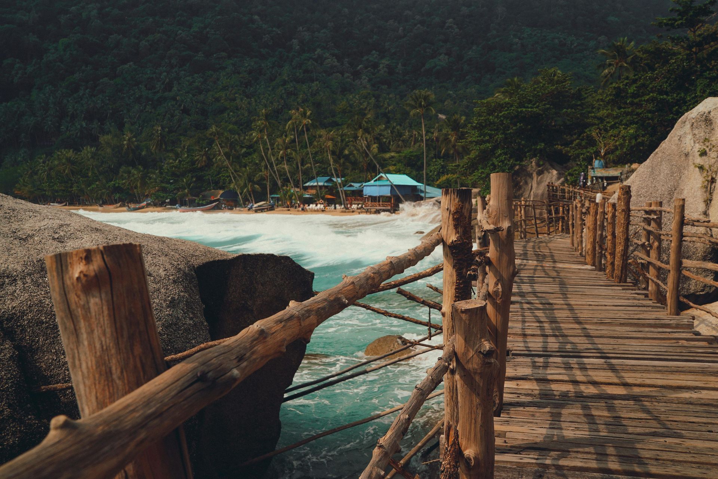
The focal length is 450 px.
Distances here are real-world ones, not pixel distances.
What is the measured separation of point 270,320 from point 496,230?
89.3 inches

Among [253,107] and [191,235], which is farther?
[253,107]

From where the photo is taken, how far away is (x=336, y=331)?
33.2 feet

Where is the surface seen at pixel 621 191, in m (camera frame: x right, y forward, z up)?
(4.01, 6.95, 0.73)

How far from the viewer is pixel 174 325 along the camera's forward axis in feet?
9.70

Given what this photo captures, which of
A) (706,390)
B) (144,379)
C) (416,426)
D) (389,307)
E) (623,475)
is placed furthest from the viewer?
(389,307)

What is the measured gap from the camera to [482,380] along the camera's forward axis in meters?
1.94

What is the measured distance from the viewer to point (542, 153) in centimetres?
2388

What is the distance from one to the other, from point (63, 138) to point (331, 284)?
75.3 m

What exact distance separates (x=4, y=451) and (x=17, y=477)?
2.16 metres

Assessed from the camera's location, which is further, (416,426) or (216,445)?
(416,426)

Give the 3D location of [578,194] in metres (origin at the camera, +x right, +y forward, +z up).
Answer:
(7.89, 16.34, 1.61)

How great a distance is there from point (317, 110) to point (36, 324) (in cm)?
6898

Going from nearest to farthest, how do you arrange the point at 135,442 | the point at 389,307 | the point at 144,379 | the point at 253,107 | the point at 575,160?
1. the point at 135,442
2. the point at 144,379
3. the point at 389,307
4. the point at 575,160
5. the point at 253,107

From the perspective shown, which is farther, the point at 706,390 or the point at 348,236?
the point at 348,236

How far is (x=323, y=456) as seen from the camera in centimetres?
535

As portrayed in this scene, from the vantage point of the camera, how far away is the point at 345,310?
453 inches

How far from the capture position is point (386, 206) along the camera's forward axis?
40.1 m

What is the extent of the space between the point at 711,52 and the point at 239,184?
44.0 metres

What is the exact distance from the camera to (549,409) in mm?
3189

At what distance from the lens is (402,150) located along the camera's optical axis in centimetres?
5059

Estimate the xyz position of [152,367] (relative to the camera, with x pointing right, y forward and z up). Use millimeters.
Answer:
(-527, 1162, -328)

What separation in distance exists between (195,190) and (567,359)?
57912 millimetres
